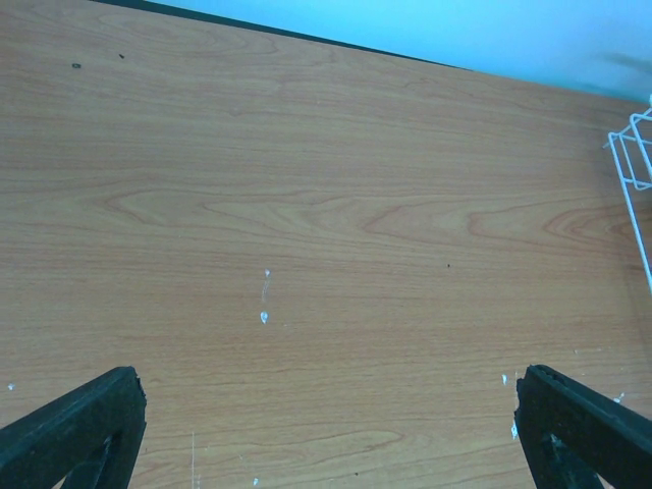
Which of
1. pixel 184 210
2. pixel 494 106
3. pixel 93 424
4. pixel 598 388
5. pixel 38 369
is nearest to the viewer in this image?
pixel 93 424

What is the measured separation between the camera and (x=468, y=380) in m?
0.32

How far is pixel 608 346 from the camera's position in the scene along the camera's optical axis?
1.219 feet

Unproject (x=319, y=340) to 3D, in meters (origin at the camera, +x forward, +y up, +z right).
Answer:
(0.301, -0.072, -0.002)

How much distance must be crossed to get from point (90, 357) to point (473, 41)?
48.3cm

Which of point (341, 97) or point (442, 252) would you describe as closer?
point (442, 252)

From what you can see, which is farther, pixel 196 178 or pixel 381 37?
pixel 381 37

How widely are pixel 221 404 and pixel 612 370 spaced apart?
349 mm

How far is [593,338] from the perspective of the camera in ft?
1.21

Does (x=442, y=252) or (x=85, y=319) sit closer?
(x=85, y=319)

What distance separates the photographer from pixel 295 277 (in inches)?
12.36

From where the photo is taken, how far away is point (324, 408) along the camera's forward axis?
11.20 inches

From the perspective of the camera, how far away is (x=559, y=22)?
1.404 ft

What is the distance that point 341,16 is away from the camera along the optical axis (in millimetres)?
418

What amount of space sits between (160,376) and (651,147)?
611mm

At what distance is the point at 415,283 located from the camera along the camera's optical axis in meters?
0.34

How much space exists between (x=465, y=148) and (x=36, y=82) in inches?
15.40

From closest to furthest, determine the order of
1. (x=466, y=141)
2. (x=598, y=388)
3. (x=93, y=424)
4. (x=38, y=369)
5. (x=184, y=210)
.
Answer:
(x=93, y=424) → (x=38, y=369) → (x=184, y=210) → (x=598, y=388) → (x=466, y=141)

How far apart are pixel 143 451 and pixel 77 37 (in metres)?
0.34

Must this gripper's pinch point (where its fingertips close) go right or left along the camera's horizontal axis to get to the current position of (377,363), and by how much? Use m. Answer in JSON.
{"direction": "right", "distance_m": 0.041}

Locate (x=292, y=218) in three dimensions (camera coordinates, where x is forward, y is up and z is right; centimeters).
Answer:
(33.2, 2.2, -2.5)

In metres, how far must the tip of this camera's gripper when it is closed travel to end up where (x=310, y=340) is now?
0.21

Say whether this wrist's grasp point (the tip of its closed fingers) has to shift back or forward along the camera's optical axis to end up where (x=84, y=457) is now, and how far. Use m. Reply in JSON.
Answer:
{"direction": "back", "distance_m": 0.021}

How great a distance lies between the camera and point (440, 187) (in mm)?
386

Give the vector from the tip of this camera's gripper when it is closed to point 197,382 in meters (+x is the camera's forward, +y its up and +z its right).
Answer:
(0.173, -0.058, -0.086)

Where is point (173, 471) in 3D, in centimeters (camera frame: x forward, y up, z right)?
(24.7, -14.1, -9.3)

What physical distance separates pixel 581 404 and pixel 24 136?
1.213ft
